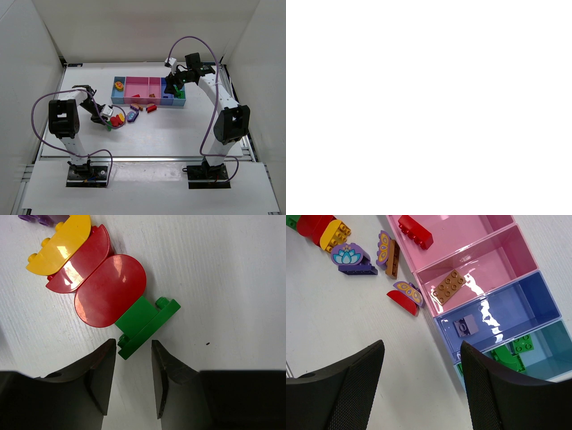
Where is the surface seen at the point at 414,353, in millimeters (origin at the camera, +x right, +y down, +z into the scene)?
(-28, 56, 338)

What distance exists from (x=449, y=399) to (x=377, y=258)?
30.8 centimetres

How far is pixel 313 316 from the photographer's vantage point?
0.360 m

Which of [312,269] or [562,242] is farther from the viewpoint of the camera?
[312,269]

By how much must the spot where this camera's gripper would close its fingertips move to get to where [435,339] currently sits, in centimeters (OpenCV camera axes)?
(1.9, 1.0, 18.4)

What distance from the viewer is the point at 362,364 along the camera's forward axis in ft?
0.332

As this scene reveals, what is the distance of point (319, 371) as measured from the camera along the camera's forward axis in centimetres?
8.2

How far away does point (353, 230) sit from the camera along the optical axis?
34.9cm

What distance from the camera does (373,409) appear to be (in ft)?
1.139

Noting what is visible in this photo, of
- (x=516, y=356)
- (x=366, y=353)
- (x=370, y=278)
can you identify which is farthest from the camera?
(x=370, y=278)

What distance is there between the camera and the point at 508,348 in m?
0.315

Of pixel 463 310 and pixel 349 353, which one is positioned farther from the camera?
pixel 349 353

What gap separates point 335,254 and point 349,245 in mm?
31

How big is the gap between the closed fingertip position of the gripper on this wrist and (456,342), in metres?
0.187

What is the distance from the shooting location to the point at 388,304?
0.343 meters

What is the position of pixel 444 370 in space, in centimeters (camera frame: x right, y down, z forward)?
(3.0, 8.5, 33.2)

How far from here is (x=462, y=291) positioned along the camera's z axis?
32.4 cm

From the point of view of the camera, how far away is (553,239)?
1.019 feet

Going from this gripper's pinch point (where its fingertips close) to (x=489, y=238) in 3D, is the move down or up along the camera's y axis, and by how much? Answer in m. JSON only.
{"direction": "up", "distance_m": 0.144}

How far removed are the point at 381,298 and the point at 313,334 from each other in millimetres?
163

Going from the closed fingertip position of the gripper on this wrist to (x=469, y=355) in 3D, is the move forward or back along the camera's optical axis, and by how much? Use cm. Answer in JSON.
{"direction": "back", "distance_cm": 3.1}

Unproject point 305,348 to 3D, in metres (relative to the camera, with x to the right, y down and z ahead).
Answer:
(-0.259, 0.049, 0.362)

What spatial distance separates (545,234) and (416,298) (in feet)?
0.852

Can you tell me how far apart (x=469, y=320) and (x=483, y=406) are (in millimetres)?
213

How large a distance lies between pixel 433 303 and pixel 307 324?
0.266 meters

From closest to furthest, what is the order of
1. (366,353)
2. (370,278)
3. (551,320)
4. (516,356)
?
1. (366,353)
2. (551,320)
3. (516,356)
4. (370,278)
